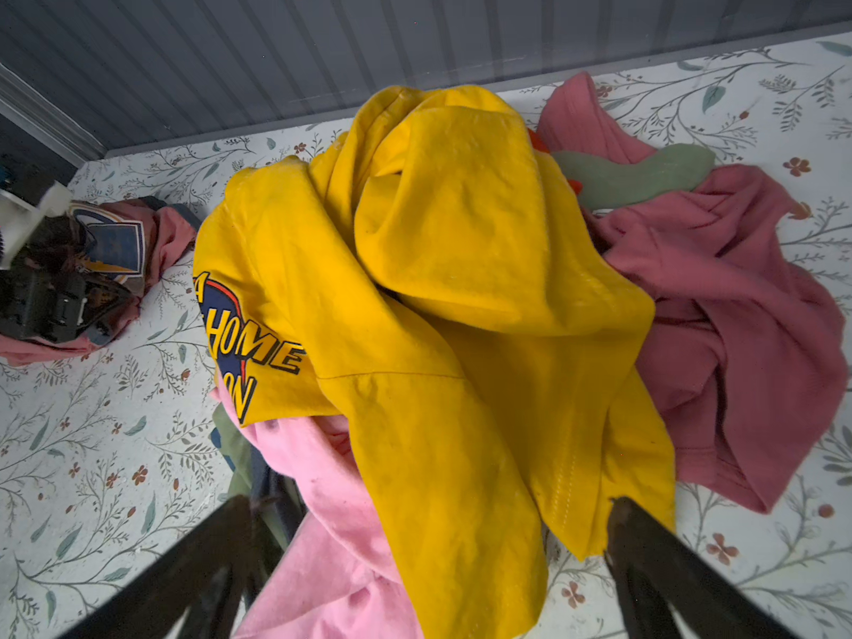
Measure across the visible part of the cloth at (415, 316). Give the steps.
Real size ≈ 25.7 cm
Edges: (309, 165), (582, 556)
Size in pixels = √((582 − 309)² + (556 − 165)²) = 477 px
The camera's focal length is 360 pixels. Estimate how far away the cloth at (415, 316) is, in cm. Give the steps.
Distance from the camera = focal length × real size ÷ size in pixels = 360 × 25.7 ÷ 477 = 19.4 cm
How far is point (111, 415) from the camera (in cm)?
38.6
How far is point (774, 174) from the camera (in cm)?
28.0
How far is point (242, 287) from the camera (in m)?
0.250
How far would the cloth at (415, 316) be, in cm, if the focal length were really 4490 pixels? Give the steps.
Distance from the camera = focal length × real size ÷ size in pixels = 4490 × 25.7 ÷ 477 = 241.9 cm
